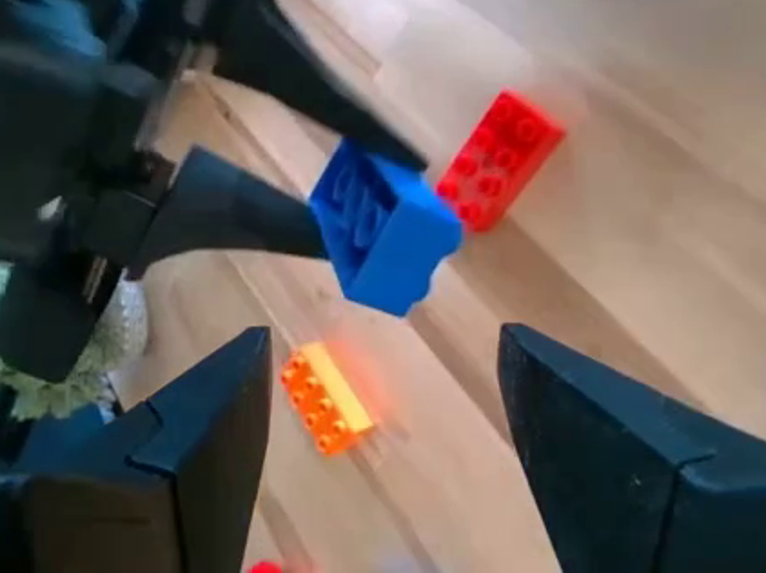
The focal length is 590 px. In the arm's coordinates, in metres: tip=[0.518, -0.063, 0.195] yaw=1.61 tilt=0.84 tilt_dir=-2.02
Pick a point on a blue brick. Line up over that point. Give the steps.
Blue brick: at (383, 231)
Spot straight below the gripper: (685, 292)
Offset right in the picture ~ -0.029 m
Offset up in the picture ~ 0.022 m
Picture right, in the arm's axes = (cos(yaw), sin(yaw)) = (cos(1.61), sin(1.61)) = (-0.039, 0.999)
Picture up, in the arm's axes = (-sin(yaw), cos(yaw)) = (-0.999, -0.039)
Move = offset right * picture right + offset up * picture up = -0.029 * (-0.039, 0.999) + 0.022 * (-0.999, -0.039) = (-0.021, -0.030) m
Goal = tip + move = (0.518, -0.063) + (-0.021, -0.030) = (0.497, -0.093) m
Distance to move = sqrt((-0.021)**2 + (-0.030)**2) = 0.037 m
Lined up to begin with (within 0.02 m)? 0.037 >= 0.02, so no
